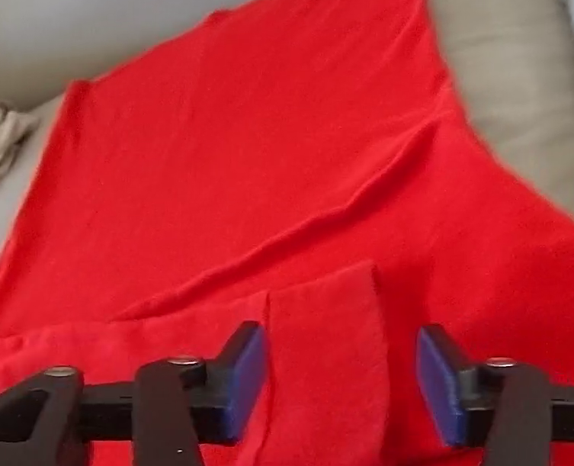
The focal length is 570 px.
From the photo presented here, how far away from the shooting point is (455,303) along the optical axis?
0.17 meters

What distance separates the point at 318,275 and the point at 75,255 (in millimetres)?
206

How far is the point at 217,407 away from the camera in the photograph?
0.09m

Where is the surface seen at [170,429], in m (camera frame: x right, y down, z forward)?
(-0.017, 0.028, 0.077)

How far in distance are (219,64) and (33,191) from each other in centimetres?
19.4

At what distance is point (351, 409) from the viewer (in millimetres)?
166

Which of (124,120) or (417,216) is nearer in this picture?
(417,216)

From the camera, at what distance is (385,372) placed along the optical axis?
0.17 metres

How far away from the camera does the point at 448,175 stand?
0.668ft

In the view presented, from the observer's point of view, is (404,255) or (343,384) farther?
(404,255)

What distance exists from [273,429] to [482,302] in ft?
0.26

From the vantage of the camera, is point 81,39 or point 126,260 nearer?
point 126,260

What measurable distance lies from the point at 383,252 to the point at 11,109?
23.40 inches

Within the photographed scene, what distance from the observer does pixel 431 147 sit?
0.22 metres

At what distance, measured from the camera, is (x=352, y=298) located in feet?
0.63

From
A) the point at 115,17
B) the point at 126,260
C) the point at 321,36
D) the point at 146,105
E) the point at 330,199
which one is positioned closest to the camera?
the point at 330,199

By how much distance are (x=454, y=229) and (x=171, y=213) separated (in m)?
0.19

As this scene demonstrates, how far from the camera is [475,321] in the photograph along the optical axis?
16.3 centimetres

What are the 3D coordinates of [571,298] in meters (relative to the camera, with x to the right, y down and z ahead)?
(0.081, 0.020, 0.148)

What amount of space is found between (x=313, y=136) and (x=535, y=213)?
6.37 inches

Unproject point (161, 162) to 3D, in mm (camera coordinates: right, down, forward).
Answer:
(-87, -48, 384)

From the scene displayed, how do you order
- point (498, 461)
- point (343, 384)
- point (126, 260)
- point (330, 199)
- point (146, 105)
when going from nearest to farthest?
point (498, 461) < point (343, 384) < point (330, 199) < point (126, 260) < point (146, 105)

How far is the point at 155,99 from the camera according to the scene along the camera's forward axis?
17.97 inches
